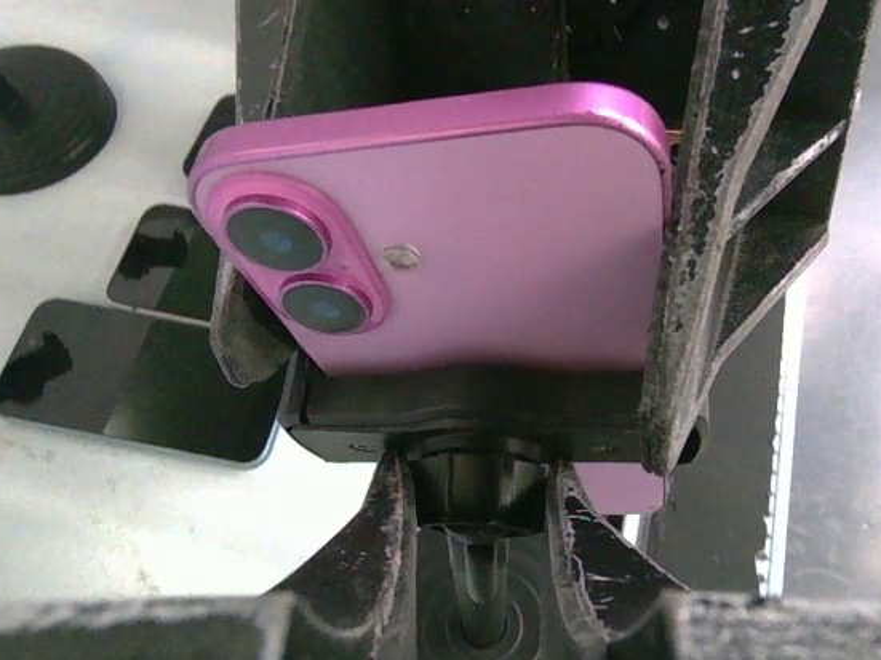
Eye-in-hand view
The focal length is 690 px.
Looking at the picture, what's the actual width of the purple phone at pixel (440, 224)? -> The purple phone at pixel (440, 224): about 0.066 meters.
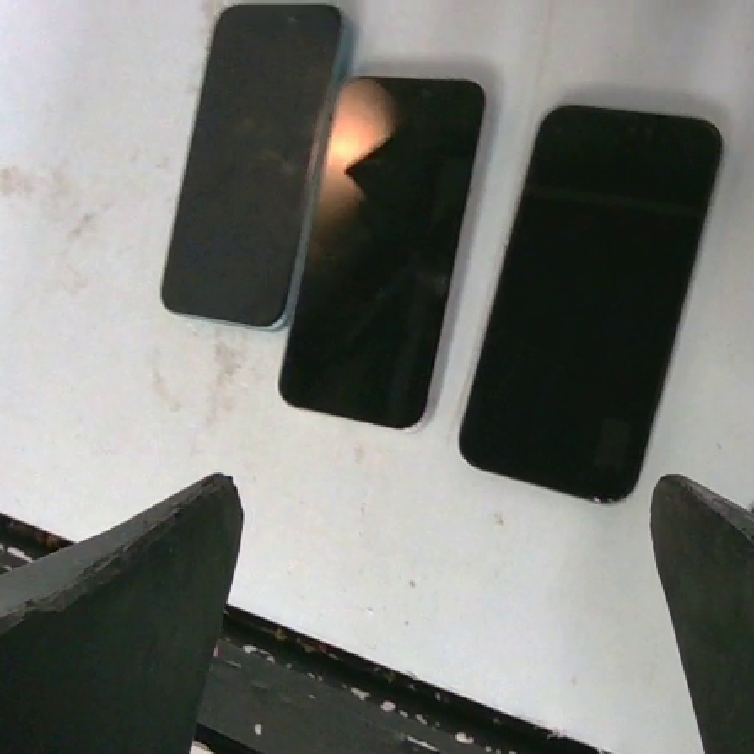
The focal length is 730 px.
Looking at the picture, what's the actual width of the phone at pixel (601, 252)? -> The phone at pixel (601, 252): about 0.070 meters.
